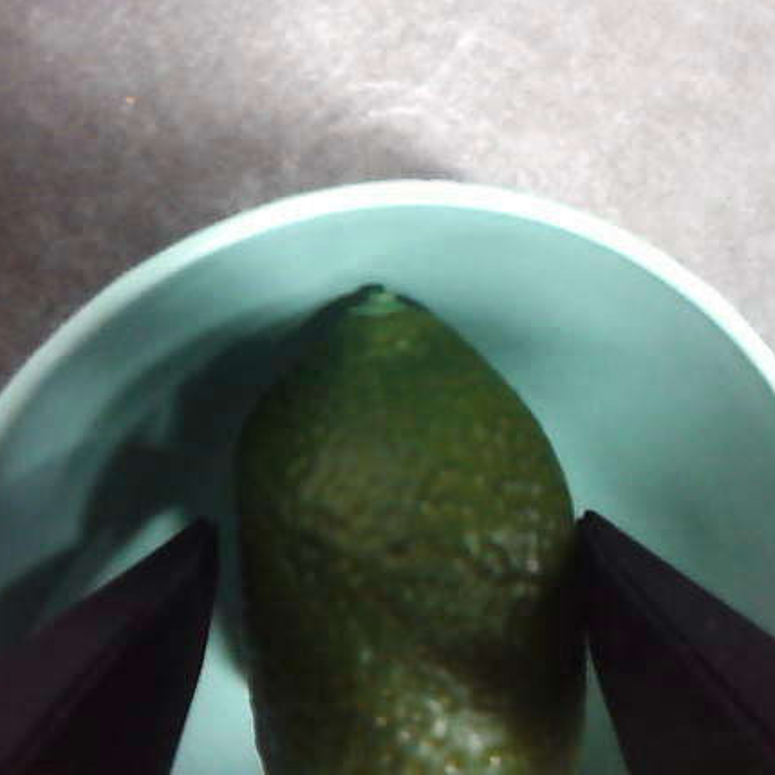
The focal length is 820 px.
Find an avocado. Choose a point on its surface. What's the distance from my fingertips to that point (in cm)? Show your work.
Where the fingertips would meet: at (406, 539), depth ≈ 12.3 cm
Avocado: at (405, 503), depth ≈ 9.7 cm
Forward = object depth - fingertip depth = 9.7 - 12.3 = -2.6 cm
Right of the fingertips ≈ 0.0 cm
Down from the fingertips ≈ -1.1 cm
Distance = √(forward² + right² + down²) = √((-2.6)² + 0.0² + (-1.1)²) = 2.8 cm
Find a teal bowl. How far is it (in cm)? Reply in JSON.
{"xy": [681, 430], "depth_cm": 12.9}
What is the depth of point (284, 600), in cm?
10.0
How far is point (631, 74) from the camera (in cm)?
17.3
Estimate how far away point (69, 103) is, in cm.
15.1
